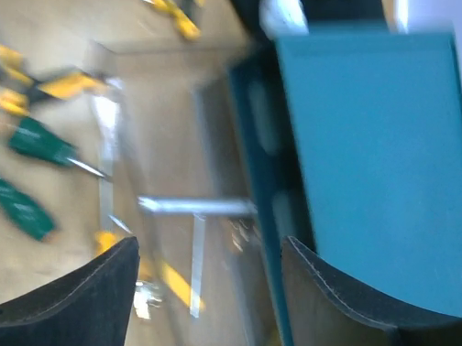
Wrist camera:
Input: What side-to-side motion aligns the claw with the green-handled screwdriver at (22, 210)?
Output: Best guess: 6.5 inches to the left.
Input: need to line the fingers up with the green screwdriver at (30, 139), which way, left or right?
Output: Going by the photo, left.
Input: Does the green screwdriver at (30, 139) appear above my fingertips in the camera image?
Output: Yes.
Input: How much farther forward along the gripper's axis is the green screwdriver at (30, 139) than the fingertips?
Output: 6.1 inches along the approach axis.
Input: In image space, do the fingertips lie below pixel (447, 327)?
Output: No.
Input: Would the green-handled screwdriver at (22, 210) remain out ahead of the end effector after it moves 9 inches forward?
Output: No.
